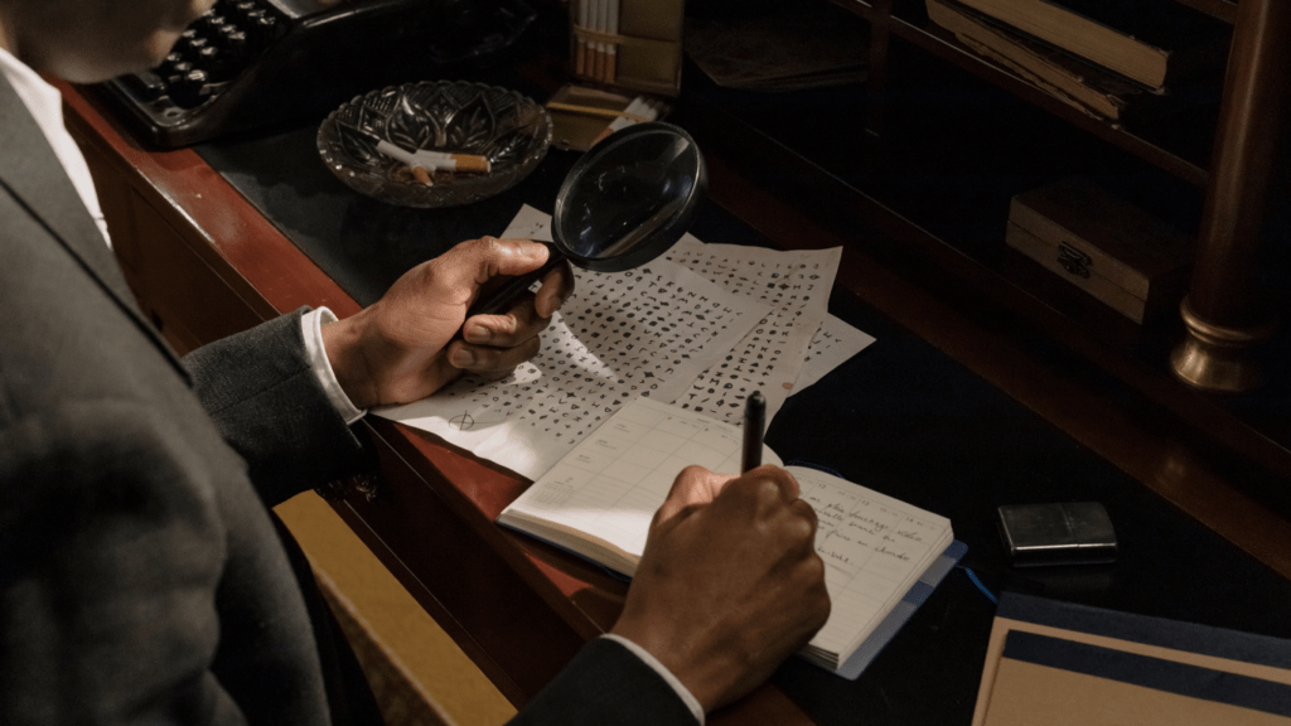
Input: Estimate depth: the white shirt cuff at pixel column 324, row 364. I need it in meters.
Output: 0.977
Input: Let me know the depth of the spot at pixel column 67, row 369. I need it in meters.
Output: 0.656
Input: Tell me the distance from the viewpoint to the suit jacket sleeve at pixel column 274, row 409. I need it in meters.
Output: 0.969
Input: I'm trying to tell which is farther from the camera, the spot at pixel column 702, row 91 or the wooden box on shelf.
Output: spot at pixel column 702, row 91
